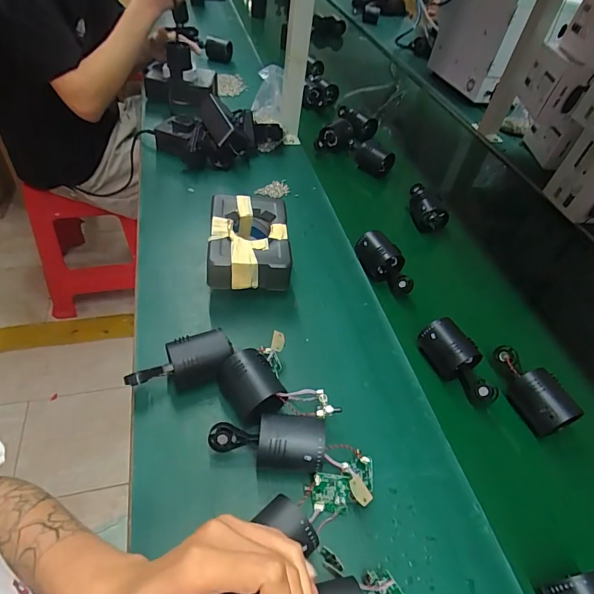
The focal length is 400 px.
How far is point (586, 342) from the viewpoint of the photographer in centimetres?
93.3

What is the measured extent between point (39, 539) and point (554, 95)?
1139mm

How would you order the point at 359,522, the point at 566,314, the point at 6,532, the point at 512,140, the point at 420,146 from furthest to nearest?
the point at 420,146 → the point at 512,140 → the point at 566,314 → the point at 359,522 → the point at 6,532

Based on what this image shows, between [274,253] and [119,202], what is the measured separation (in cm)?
77.6

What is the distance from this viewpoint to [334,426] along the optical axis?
18.03 inches

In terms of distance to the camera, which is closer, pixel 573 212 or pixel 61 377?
pixel 573 212

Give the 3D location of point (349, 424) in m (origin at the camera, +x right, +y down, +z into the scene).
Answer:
(0.061, 0.147, 0.461)

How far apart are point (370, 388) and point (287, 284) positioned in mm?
176

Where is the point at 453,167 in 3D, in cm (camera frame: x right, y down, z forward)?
(57.1, -47.3, 145.9)

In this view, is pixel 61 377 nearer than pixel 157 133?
No

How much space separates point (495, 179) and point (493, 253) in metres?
0.27

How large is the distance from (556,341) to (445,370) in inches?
24.50

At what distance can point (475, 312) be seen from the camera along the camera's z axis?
1040 millimetres

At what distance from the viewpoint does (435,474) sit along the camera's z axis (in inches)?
17.26

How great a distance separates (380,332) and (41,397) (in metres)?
1.15

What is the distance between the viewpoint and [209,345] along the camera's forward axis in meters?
0.45

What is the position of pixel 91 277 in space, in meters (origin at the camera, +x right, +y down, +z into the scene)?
(-0.718, -0.068, 1.395)

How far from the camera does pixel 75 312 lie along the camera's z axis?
1468mm

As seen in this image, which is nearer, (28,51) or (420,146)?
(28,51)

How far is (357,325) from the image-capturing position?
1.874 feet

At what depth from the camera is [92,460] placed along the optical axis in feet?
3.72

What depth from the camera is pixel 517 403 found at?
51.4 centimetres

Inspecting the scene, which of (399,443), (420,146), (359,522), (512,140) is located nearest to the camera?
(359,522)
